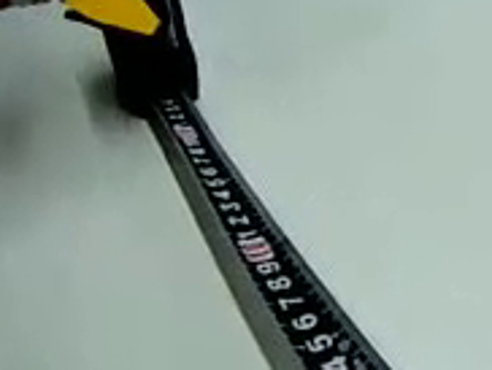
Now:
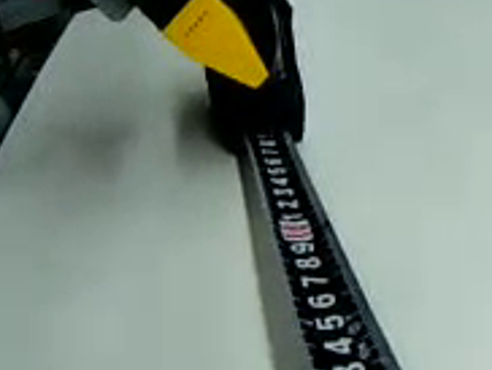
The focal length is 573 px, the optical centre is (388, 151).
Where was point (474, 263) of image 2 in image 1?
[359, 176]
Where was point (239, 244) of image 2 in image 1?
[164, 191]
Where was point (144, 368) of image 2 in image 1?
[105, 299]
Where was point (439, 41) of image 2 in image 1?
[310, 6]
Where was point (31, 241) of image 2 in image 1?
out of view
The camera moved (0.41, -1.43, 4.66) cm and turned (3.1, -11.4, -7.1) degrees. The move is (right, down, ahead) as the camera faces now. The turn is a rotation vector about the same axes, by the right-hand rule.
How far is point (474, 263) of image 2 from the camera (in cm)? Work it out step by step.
In image 1: (359, 176)
Lens distortion: small
With the camera's turn undone = (359, 176) rotated by (-3.1, 11.4, 7.1) degrees = (469, 211)
Disparity in y = 211 - 263 = -52 px
Pixels from centre = 211 - 151 = 60 px
Depth = (focal length × move down - pixels from centre × move ahead) / disparity = (573 × (-1.43) - 60 × 4.66) / (-52) = (-819.39 - 279.6) / (-52) = -1098.99 / (-52) = 21.1 cm
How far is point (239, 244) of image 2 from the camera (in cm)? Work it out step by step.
In image 1: (164, 191)
Lens distortion: too large to triangulate
Depth by eye ≈ 21.9 cm
